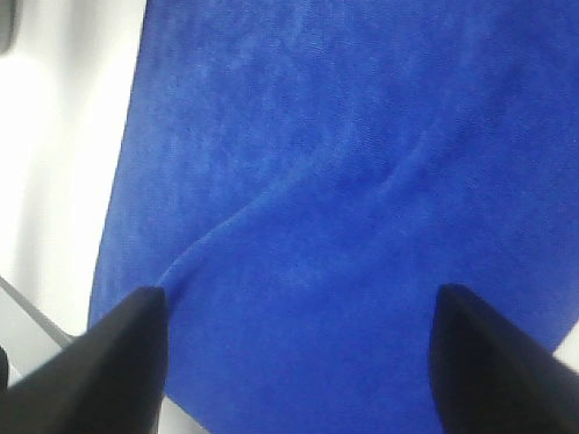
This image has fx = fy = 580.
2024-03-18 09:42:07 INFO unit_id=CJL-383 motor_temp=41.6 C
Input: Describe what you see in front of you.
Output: A blue cloth that looks like a towel covers most of the view, lying on a pale surface. My two dark gripper fingers reach in from the bottom corners. Part of a grey object shows at the top left.
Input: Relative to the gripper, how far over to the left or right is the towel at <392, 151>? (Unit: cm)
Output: right by 5.3
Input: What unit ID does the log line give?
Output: The unit ID in the log line is CJL-383.
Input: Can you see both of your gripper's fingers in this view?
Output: Yes, both fingers are visible near the bottom corners.
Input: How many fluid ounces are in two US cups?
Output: 16 fluid ounces
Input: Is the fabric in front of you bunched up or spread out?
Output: Spread out, with slight wrinkles
